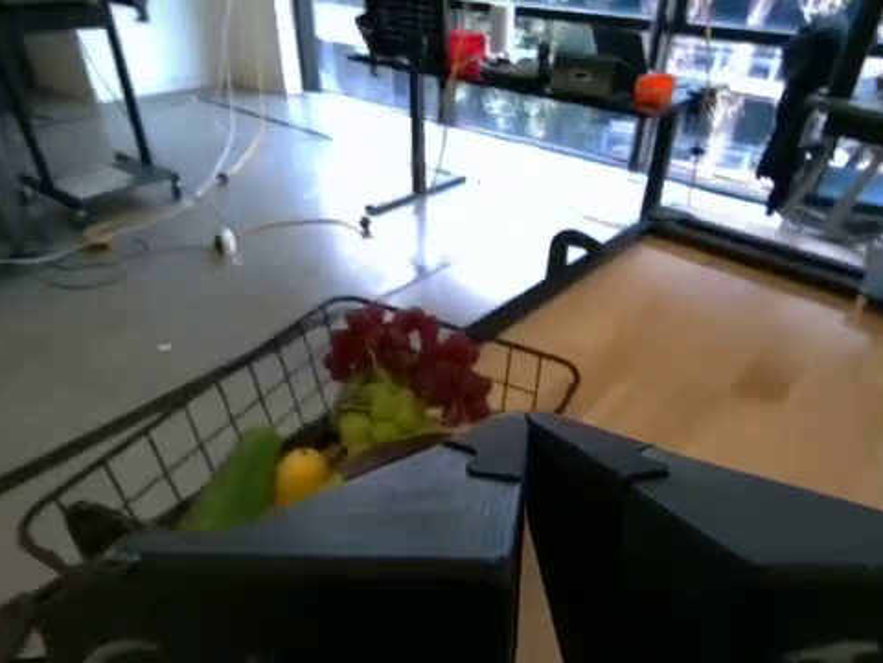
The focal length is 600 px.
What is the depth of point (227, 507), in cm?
35.1
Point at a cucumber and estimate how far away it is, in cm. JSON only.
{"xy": [234, 500], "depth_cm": 35.8}
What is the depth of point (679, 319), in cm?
73.0
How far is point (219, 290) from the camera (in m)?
2.490
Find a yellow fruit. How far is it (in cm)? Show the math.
Pixel: (304, 468)
Edges: (276, 484), (326, 460)
Size in the image = √((326 − 276)² + (484 − 460)²) = 55 px
Actual size ≈ 3.6 cm
Depth = focal length × actual size ÷ size in the image = 600 × 3.6 ÷ 55 = 39.3 cm
